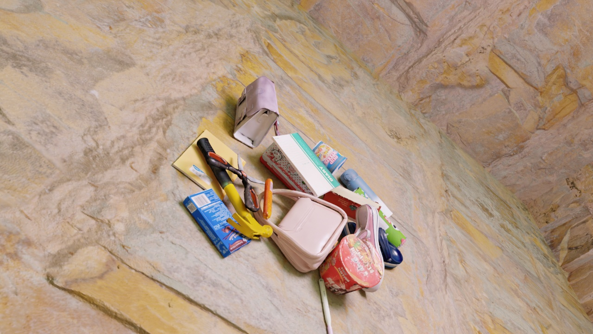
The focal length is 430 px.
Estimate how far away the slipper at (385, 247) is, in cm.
128.9
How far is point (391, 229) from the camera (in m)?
1.383
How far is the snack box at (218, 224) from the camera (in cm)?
95.2
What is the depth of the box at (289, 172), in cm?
125.5
